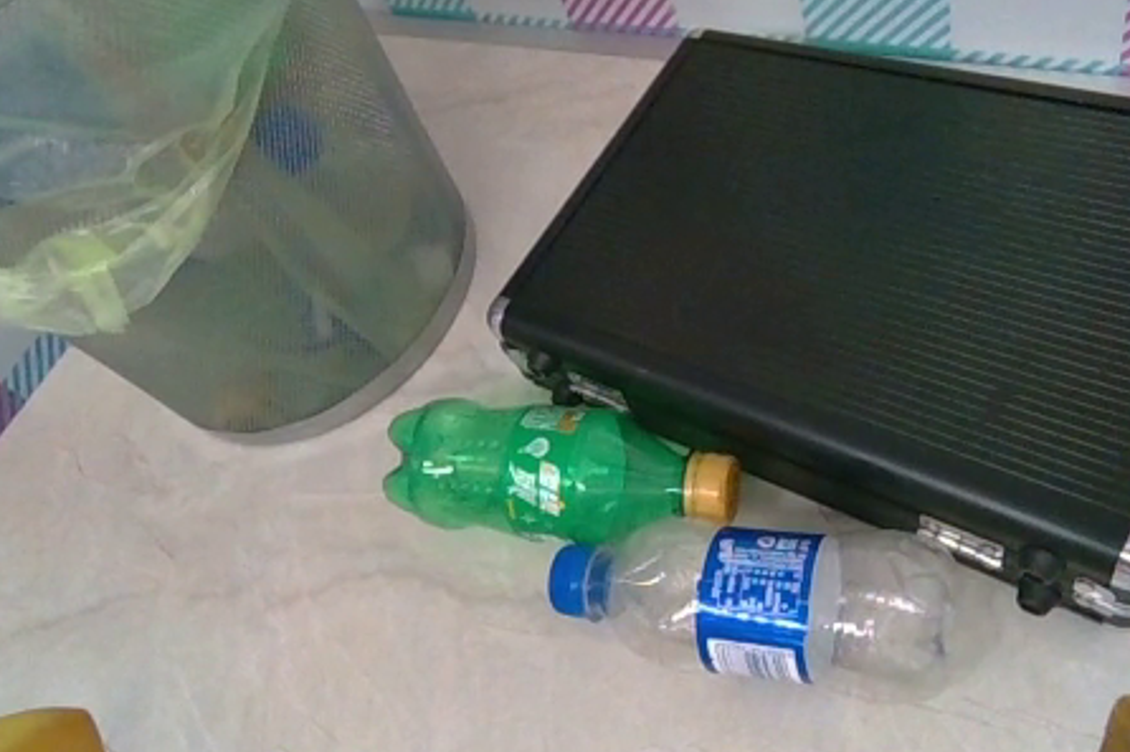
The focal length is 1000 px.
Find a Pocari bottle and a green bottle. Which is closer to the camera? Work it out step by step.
Pocari bottle: at (867, 606), depth ≈ 34.7 cm
Green bottle: at (540, 469), depth ≈ 41.9 cm
Comparison: 34.7 < 41.9
Closer: Pocari bottle
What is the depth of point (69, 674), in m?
0.520
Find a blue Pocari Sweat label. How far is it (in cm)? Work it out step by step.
Pixel: (756, 583)
Edge pixels: (752, 673), (762, 532)
Apparent size = √((762 - 752)² + (673 - 532)²) = 141 px
True size ≈ 5.2 cm
Depth = focal length · true size / apparent size = 1000 · 5.2 / 141 = 36.9 cm
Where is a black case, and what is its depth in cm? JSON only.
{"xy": [964, 305], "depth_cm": 38.9}
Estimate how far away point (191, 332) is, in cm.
45.3
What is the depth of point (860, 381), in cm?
38.7
